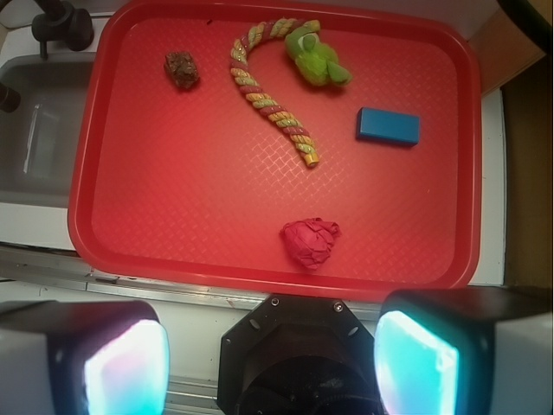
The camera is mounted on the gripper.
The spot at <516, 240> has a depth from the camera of 28.7 cm.
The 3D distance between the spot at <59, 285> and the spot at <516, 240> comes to 50.5 cm.
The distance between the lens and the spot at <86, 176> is 29.8 cm.
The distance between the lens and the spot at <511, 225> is 29.4 cm.
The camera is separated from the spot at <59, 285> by 30.4 cm.
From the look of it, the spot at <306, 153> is 29.8 cm from the camera.
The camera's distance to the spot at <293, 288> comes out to 28.4 cm.
